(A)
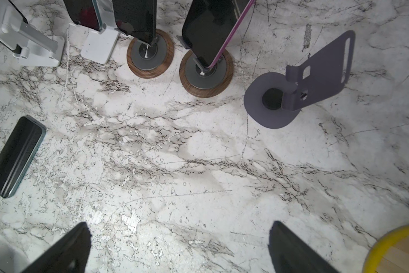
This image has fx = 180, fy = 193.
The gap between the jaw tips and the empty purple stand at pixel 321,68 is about 8.6 inches.
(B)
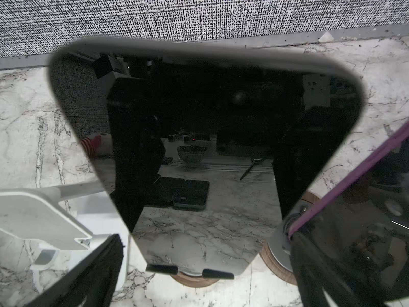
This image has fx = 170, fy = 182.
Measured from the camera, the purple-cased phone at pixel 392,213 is 3.6 inches away.
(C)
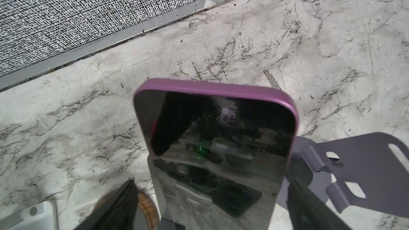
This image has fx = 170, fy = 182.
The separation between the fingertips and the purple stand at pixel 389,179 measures 5.0 inches.
